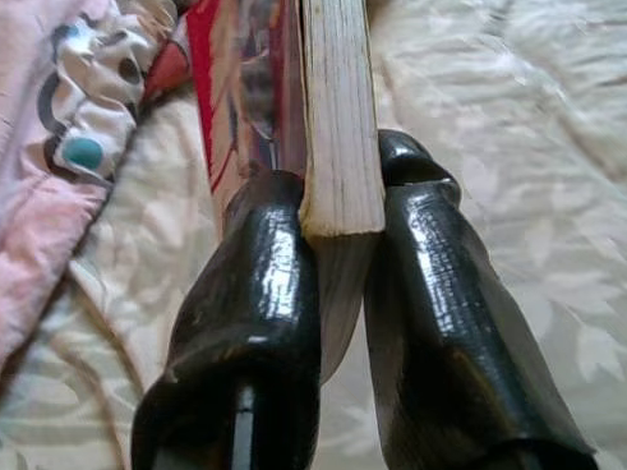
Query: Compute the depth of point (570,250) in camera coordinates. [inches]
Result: It's about 12.2 inches away.
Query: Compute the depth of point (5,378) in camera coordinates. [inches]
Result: It's about 10.5 inches away.
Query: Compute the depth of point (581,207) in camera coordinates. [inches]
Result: It's about 13.1 inches away.
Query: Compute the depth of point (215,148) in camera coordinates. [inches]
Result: It's about 10.8 inches away.
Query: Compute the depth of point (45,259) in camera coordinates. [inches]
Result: It's about 11.9 inches away.
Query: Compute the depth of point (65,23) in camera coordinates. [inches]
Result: It's about 17.0 inches away.
